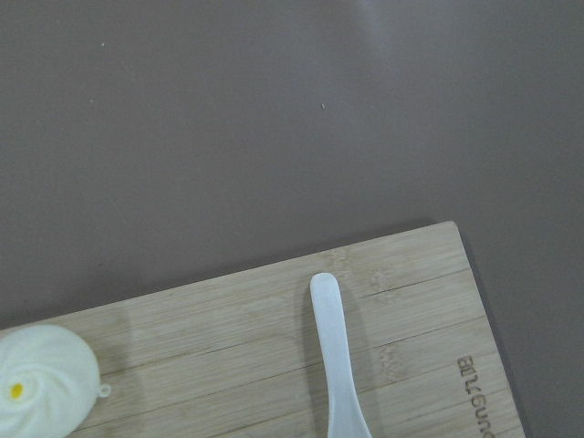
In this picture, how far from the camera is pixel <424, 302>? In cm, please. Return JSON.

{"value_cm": 26.6}

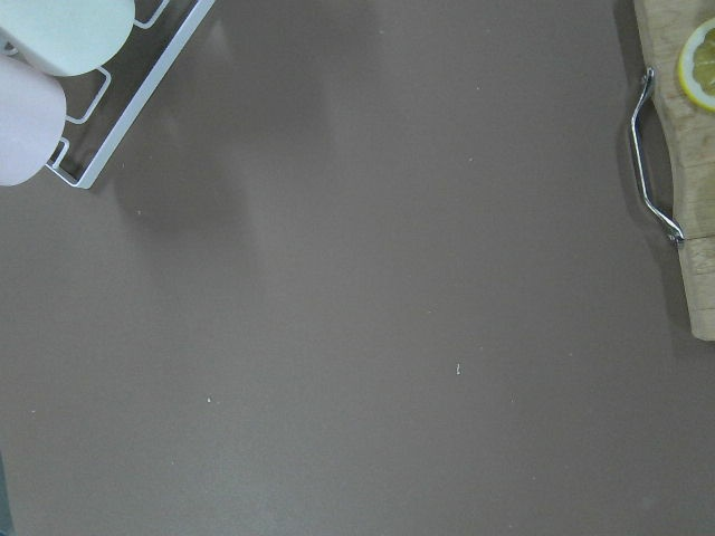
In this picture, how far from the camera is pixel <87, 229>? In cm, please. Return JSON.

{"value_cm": 40.6}

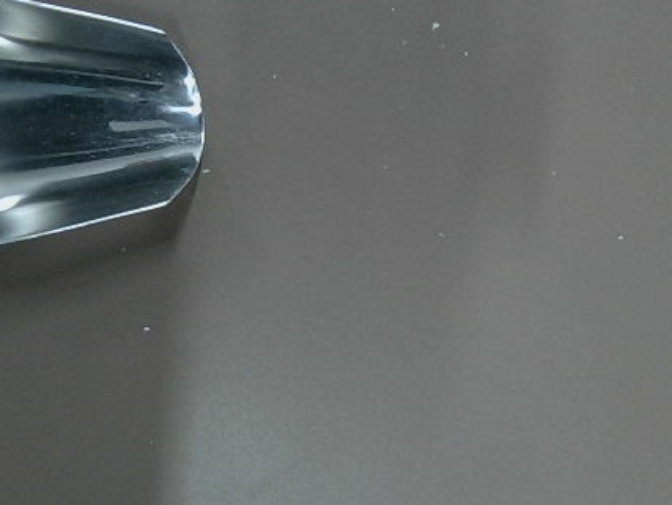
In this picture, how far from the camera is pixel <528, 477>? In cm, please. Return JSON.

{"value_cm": 32.7}

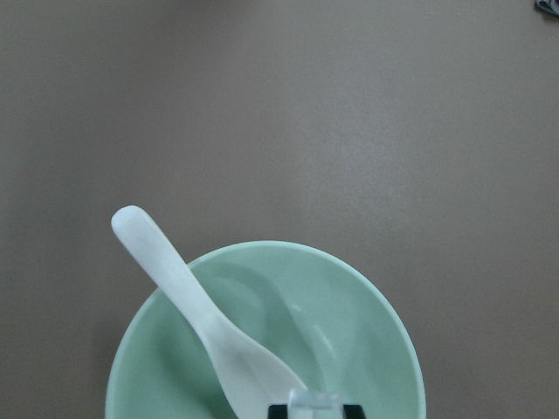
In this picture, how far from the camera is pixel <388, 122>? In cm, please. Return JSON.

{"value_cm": 30.9}

